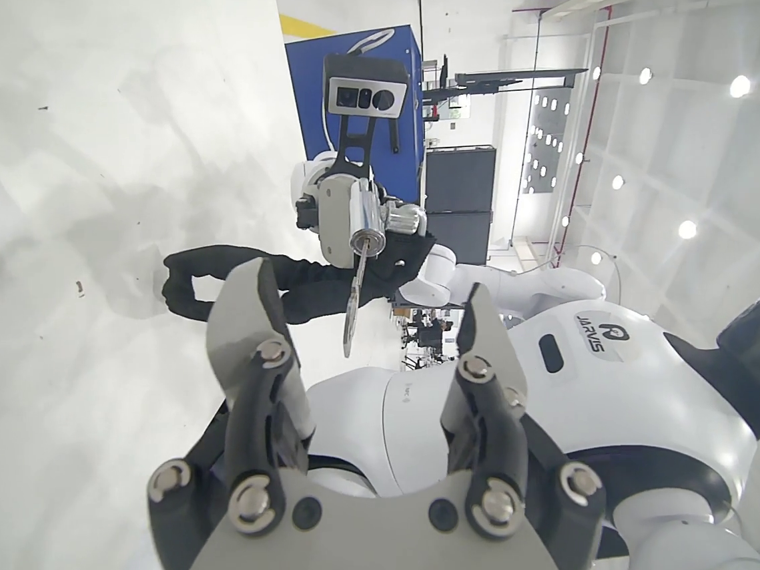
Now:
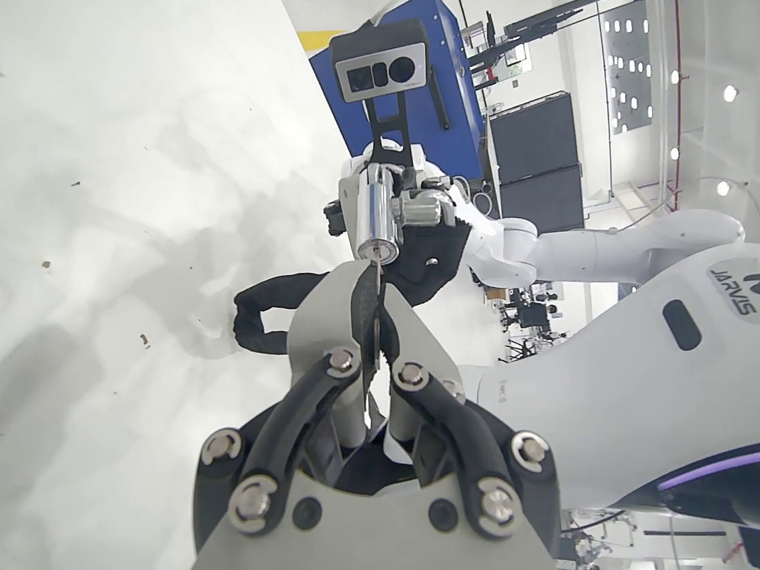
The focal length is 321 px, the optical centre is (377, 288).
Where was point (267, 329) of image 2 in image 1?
[197, 297]
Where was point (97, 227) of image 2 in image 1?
[52, 157]
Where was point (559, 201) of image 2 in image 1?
[470, 239]
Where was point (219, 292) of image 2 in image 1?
[159, 254]
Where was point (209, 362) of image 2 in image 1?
[132, 319]
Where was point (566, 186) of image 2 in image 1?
[477, 228]
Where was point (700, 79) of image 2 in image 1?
[598, 164]
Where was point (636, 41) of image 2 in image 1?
[556, 119]
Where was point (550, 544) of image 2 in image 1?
on the gripper
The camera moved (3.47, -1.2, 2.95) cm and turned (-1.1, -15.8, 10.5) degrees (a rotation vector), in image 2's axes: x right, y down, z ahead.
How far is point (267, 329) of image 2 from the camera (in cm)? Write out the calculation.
Same point in image 1: (197, 297)
Lens distortion: small
Without the rotation = (197, 297) rotated by (1.1, 15.8, -10.5) degrees = (303, 312)
Shift in x = 303 − 267 = 36 px
Pixels from centre = 303 − 377 = -74 px
Depth = (focal length × move right − pixels from centre × move ahead) ÷ shift = (321 × 3.47 − (-74) × 2.95) ÷ 36 = (1113.87 − (-218.3)) ÷ 36 = 1332.17 ÷ 36 = 37.0 cm
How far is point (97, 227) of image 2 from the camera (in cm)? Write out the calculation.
Same point in image 1: (52, 157)
Lens distortion: too large to triangulate
Estimated depth ≈ 22.8 cm
